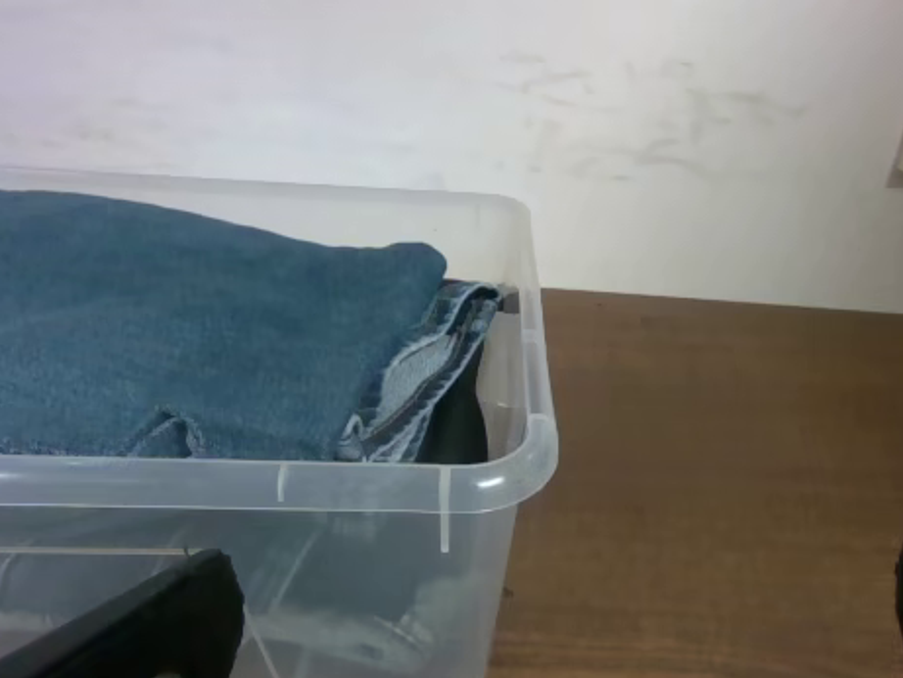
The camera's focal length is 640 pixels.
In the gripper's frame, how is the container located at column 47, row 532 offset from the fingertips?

5.4 in left, 1.9 in down, 2.6 in forward.

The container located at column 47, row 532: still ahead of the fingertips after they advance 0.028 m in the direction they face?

Yep.

